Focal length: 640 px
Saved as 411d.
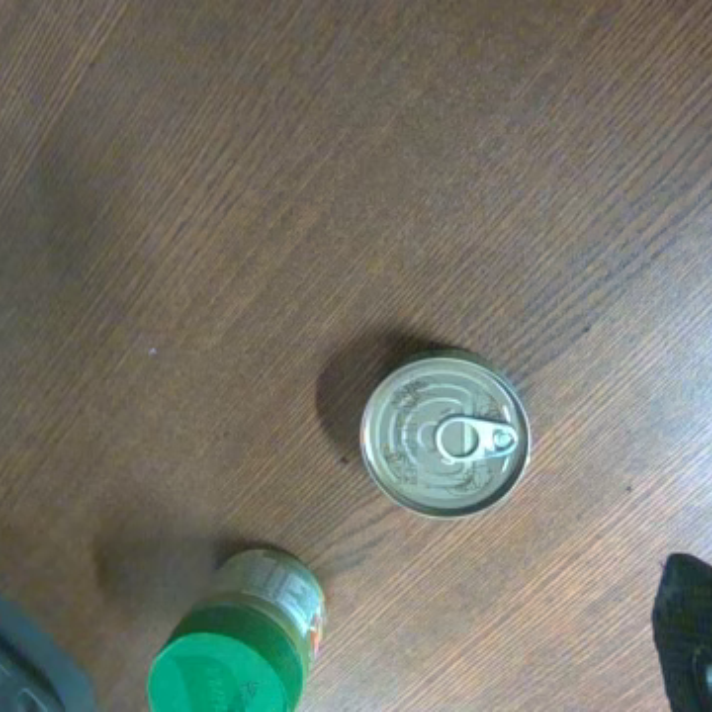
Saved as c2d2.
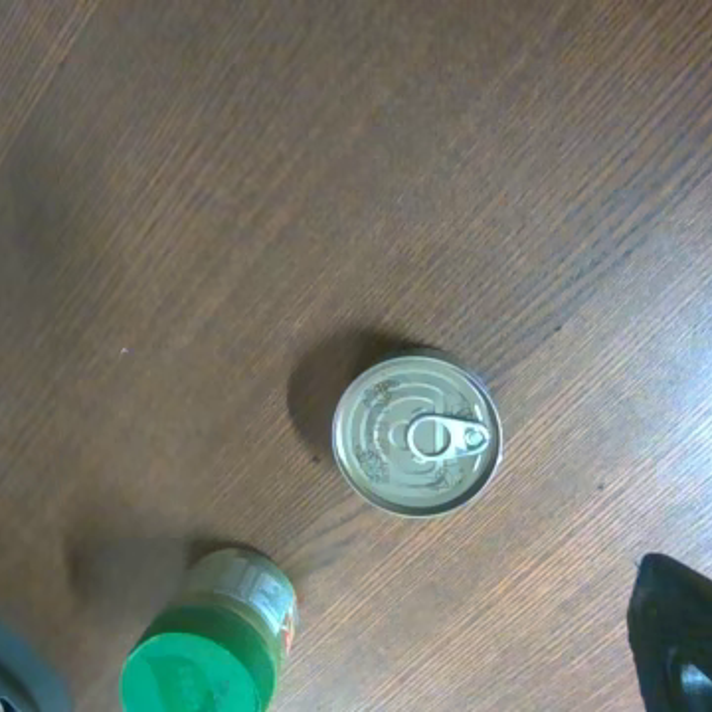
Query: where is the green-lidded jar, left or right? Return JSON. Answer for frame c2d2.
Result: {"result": "left"}
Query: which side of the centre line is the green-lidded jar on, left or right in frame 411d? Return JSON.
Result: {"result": "left"}
